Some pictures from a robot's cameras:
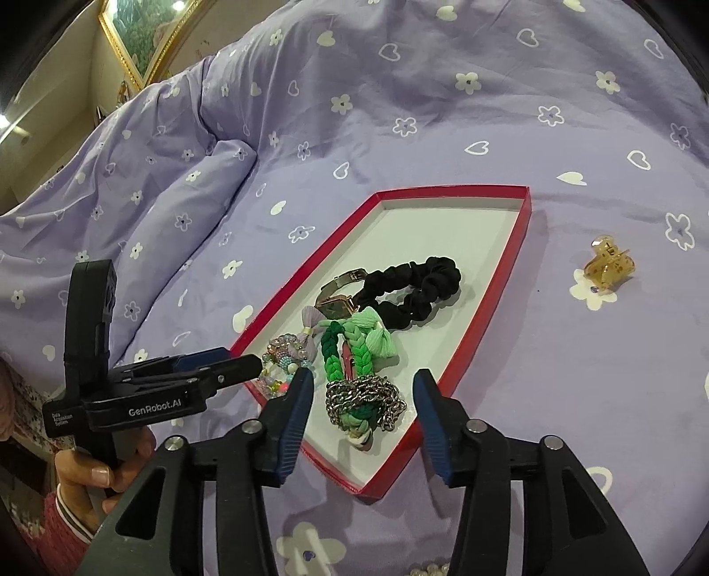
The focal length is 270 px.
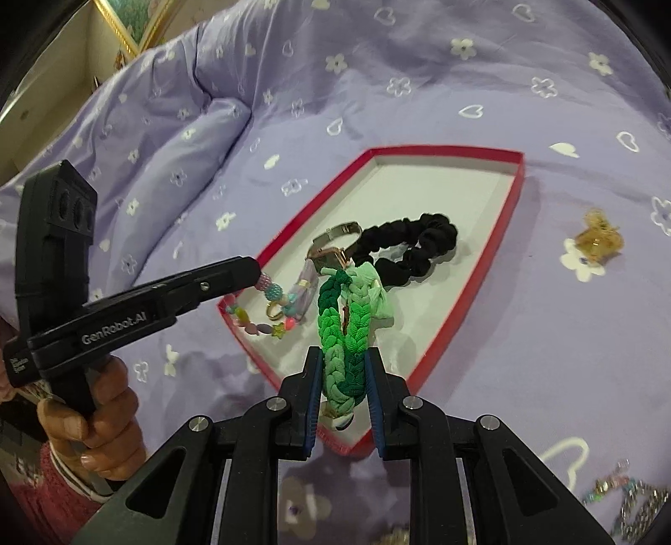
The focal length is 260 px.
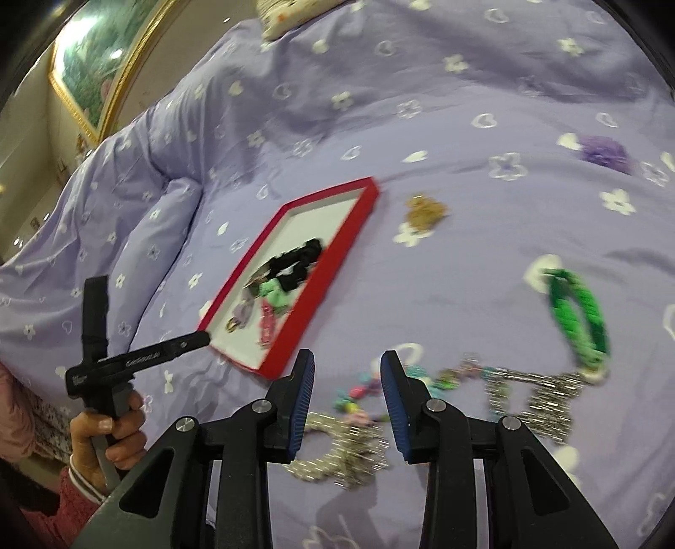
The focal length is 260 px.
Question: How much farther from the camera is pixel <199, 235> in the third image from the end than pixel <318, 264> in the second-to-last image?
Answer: 347 mm

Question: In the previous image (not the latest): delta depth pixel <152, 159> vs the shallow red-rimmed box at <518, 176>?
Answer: 351 mm

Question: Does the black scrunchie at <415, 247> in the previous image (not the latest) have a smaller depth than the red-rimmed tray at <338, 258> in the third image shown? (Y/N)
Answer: Y

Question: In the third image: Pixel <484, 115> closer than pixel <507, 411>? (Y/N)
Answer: N

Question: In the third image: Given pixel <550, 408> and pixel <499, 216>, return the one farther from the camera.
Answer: pixel <499, 216>

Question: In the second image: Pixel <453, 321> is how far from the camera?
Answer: 141 mm

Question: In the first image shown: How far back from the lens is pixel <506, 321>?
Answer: 174 mm

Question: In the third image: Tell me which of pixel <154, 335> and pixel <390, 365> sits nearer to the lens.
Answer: pixel <390, 365>

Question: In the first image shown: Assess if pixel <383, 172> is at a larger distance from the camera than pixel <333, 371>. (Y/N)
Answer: Y

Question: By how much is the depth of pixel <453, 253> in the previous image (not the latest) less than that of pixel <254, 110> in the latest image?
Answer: 299 mm

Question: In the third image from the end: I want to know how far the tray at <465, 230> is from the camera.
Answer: 256 mm

